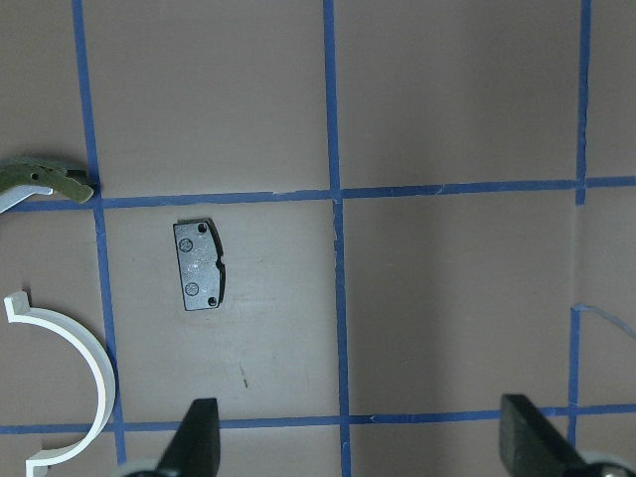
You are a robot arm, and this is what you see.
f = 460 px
Q1. quick q: pixel (x=382, y=431) under 100 cm from the cam?
a) No
b) Yes
A1. b

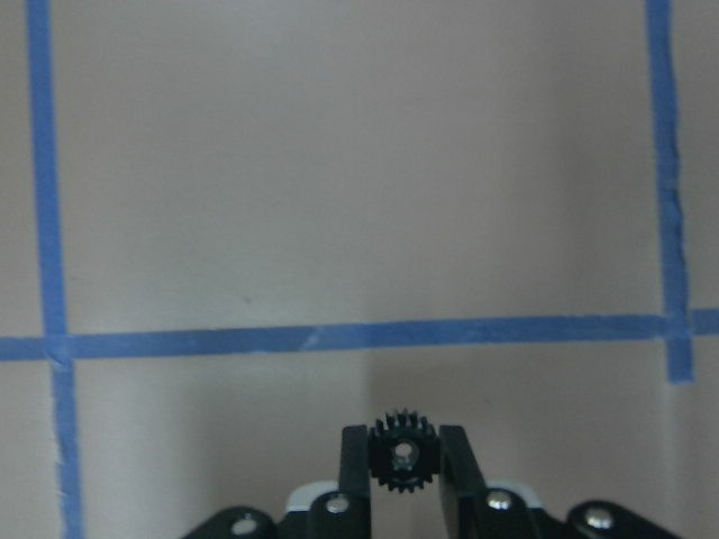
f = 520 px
Q2. quick q: pixel (x=218, y=382) under 9 cm from the cam?
a) Yes
b) No
A2. b

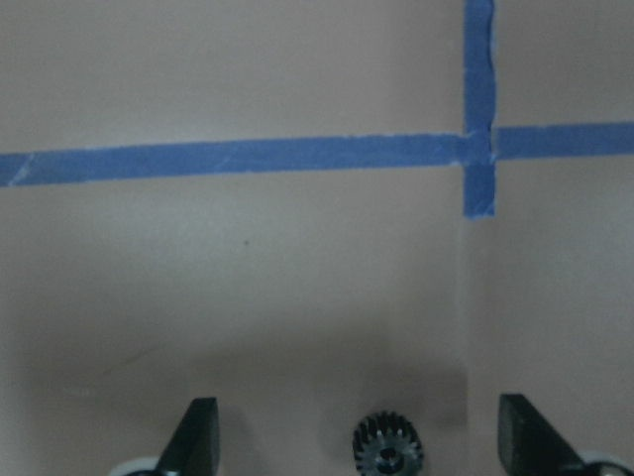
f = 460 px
Q3. quick q: pixel (x=559, y=413) under 9.4 cm from the cam?
a) No
b) Yes
A3. a

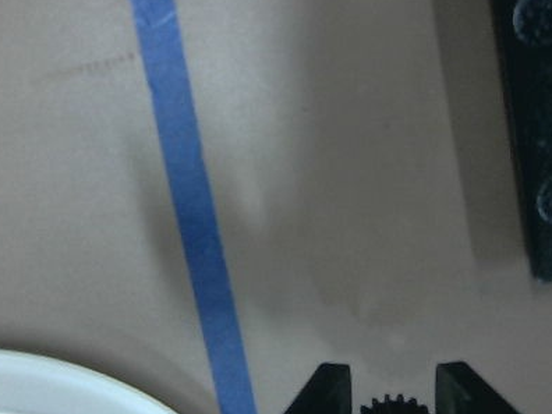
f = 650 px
Q4. quick q: pixel (x=519, y=128) under 30 cm from the cam?
a) Yes
b) No
A4. a

